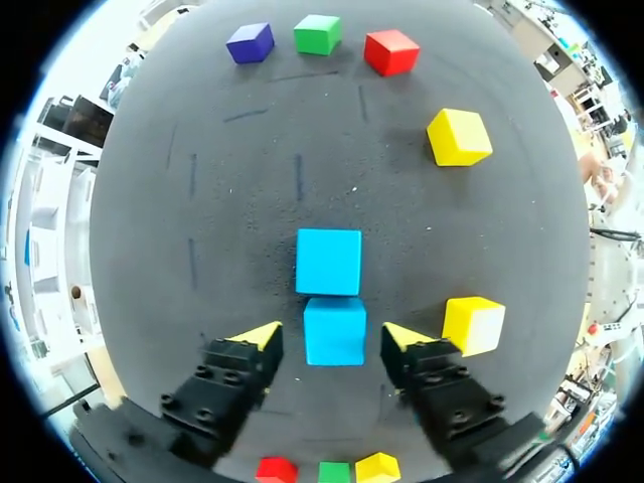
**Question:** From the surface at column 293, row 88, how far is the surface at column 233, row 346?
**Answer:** 172 millimeters

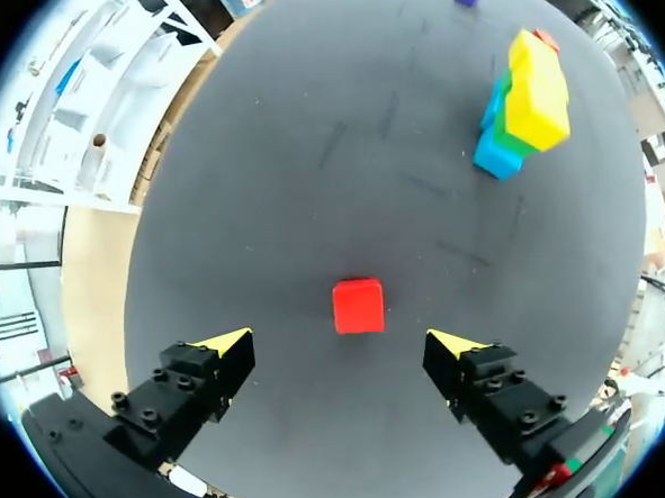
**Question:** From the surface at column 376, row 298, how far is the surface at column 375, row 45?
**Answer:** 232 millimeters

